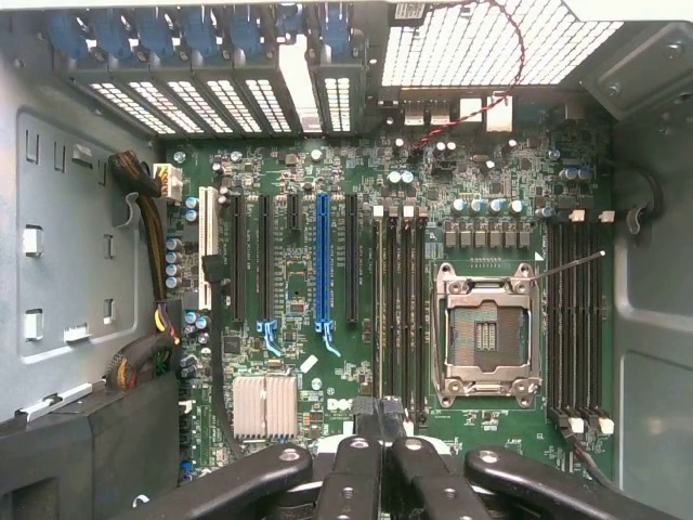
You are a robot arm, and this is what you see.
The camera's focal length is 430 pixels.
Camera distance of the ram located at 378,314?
307 mm.
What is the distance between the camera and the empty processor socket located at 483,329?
304 mm.
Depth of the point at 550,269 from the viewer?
304 mm.
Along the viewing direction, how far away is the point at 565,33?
211 mm.
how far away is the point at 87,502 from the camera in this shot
194 mm.
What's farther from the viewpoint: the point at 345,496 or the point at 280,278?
The point at 280,278.
